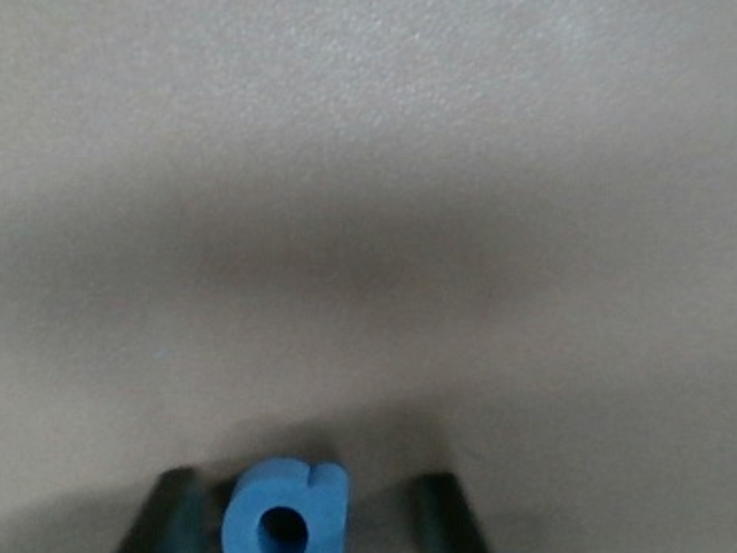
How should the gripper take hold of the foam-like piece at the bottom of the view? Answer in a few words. Gently, by its outer sides.
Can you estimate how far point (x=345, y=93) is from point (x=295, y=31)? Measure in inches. about 0.6 inches
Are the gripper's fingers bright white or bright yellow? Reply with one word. Neither
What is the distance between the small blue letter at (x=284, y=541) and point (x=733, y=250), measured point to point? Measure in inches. about 4.0 inches
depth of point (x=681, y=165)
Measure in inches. about 5.6 inches
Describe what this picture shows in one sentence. A blue piece shaped like a lowercase letter "a" sits between two dark gripper fingers at the bottom edge, against a plain greyish-beige surface with soft shadows.
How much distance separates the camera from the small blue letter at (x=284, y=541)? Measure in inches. about 6.0 inches
